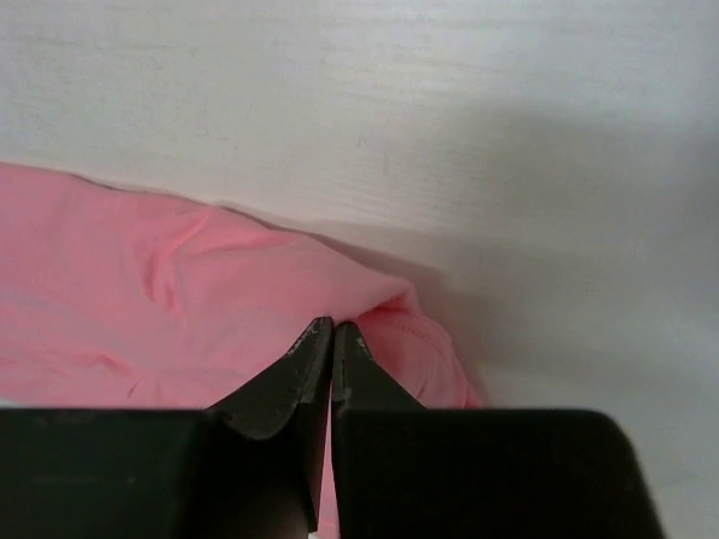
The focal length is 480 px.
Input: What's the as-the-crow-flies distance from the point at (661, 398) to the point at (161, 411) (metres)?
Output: My estimate is 0.217 m.
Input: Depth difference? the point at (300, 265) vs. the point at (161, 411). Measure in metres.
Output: Just about 0.167 m.
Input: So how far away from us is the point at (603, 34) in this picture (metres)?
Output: It's roughly 0.155 m from the lens.
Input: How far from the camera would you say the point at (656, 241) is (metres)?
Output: It's about 0.173 m away.
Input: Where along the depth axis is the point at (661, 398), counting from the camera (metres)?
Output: About 0.195 m from the camera.
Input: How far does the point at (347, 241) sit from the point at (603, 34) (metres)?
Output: approx 0.120 m
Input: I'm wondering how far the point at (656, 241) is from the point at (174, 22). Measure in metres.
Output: Somewhere around 0.207 m.
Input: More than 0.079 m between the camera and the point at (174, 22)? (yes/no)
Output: Yes
